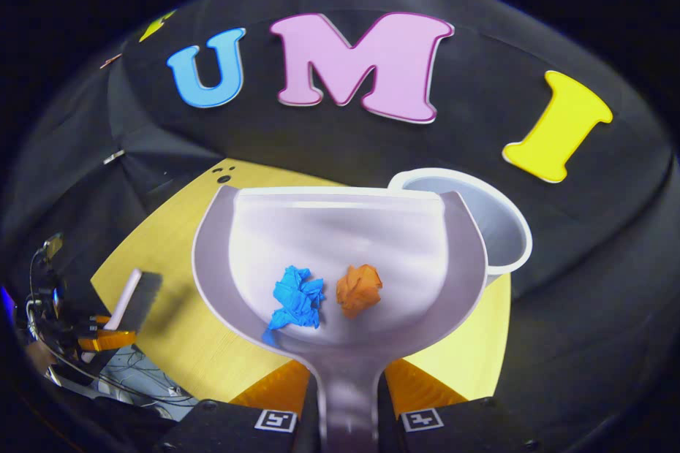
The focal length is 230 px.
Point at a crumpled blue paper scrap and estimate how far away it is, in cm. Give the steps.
Position in the image: (295, 297)
Endpoints: (273, 296), (321, 303)
Span in the image = sqrt((321 - 273)^2 + (303 - 296)^2) = 49 px
True span: about 3.5 cm
Distance = focal length * true span / span in the image = 230 * 3.5 / 49 = 16.4 cm
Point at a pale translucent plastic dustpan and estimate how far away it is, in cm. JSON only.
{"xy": [345, 245], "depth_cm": 18.6}
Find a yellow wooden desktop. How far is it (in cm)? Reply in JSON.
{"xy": [170, 318], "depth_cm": 40.2}
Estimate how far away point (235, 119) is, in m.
0.525
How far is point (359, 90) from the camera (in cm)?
35.9
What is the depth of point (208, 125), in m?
0.556
